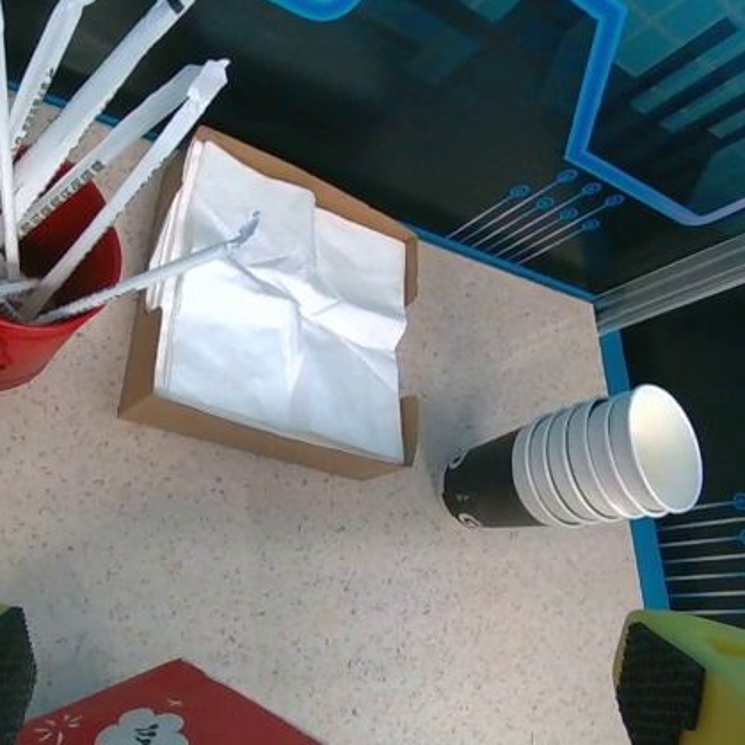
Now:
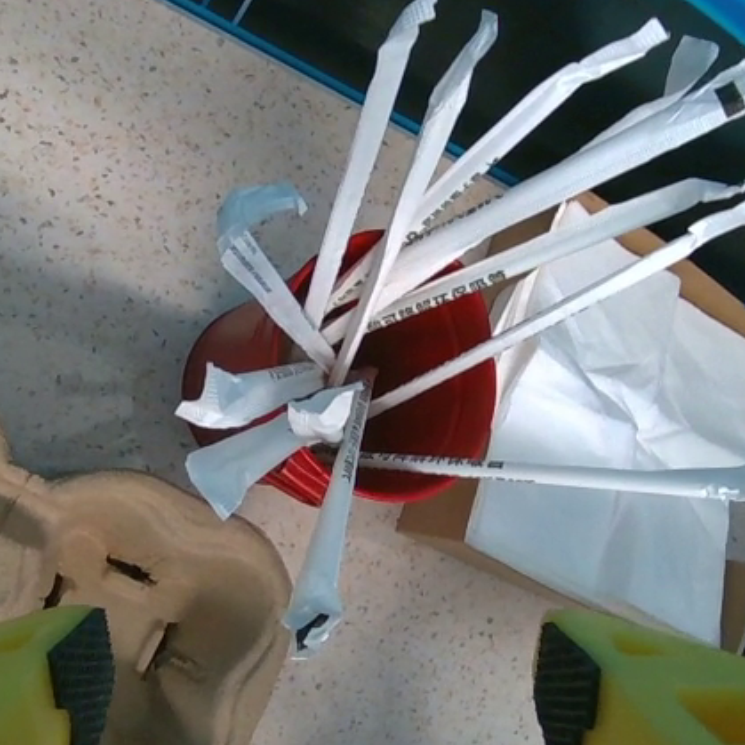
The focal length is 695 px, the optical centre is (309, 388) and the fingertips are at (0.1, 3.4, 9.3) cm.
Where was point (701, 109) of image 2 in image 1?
[162, 12]
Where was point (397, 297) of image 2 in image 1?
[33, 199]
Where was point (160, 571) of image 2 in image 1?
out of view
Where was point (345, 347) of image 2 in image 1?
[8, 248]
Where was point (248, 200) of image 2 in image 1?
out of view
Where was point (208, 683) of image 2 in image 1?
out of view
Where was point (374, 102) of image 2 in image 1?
out of view
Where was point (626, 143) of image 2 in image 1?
[129, 42]
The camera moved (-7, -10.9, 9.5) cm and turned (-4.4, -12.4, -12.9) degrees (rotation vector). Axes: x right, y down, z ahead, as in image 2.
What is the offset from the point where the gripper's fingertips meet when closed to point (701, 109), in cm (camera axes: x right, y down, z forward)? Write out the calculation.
In image 1: (162, 12)
Lens distortion: small
Corrected for the turn = (162, 12) rotated by (4.4, 12.4, 12.9) degrees = (407, -64)
Shift in x = 407 - 701 = -294 px
Pixels from centre = 407 - 309 = 98 px
Depth = (focal length * move right - pixels from centre * move ahead) / shift = (695 * (-7) - 98 * 9.5) / (-294) = (-4865 - 931) / (-294) = -5796 / (-294) = 19.7 cm
Right of the camera ≈ 11.3 cm
Down from the camera ≈ -8.0 cm
Offset = (right, down, depth) - fingertips = (11.3, -8.0, 19.7) - (0.1, 3.4, 9.3) = (11.2, -11.4, 10.4) cm
Between the fingers? no
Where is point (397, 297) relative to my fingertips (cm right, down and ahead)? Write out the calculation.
In image 1: (33, 199)
Lens distortion: small
Corrected for the turn = (33, 199) rotated by (4.4, 12.4, 12.9) degrees = (242, 113)
Shift in y = 113 - 297 = -184 px
Pixels from centre = 113 - 388 = -275 px
Depth = (focal length * move down - pixels from centre * move ahead) / shift = (695 * (-10.9) - (-275) * 9.5) / (-184) = (-7575.5 - (-2612.5)) / (-184) = -4963 / (-184) = 27.0 cm
Right of the camera = (x - centre x) * depth / focal length = (397 - 309) * 27.0 / 695 = 3.4 cm
Down from the camera = (y - centre y) * depth / focal length = (297 - 388) * 27.0 / 695 = -3.5 cm
Offset = (right, down, depth) - fingertips = (3.4, -3.5, 27.0) - (0.1, 3.4, 9.3) = (3.3, -6.9, 17.7) cm
Between the fingers? no
